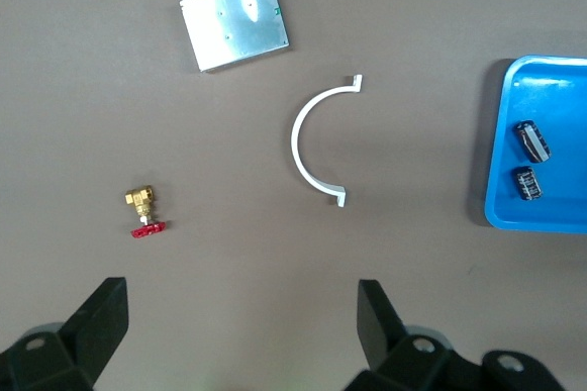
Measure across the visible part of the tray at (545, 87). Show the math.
Actual size: about 26.5 cm
Opposite edges: (535, 56), (535, 230)
Apparent size = 230 - 56 = 174 px
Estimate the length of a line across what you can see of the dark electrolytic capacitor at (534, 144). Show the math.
Actual size: about 6.7 cm
Opposite edges: (522, 121), (542, 160)
Apparent size = sqrt((542 - 522)^2 + (160 - 121)^2) = 44 px
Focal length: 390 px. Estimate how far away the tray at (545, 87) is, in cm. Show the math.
Depth = focal length * actual size / apparent size = 390 * 26.5 / 174 = 59.4 cm
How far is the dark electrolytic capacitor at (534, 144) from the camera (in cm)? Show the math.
Depth = focal length * actual size / apparent size = 390 * 6.7 / 44 = 59.4 cm
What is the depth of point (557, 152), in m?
0.611
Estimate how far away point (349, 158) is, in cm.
61.2
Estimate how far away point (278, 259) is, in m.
0.637
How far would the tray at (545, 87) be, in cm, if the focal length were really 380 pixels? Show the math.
Depth = focal length * actual size / apparent size = 380 * 26.5 / 174 = 57.9 cm
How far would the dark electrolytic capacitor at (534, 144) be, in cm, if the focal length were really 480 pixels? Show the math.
Depth = focal length * actual size / apparent size = 480 * 6.7 / 44 = 73.1 cm
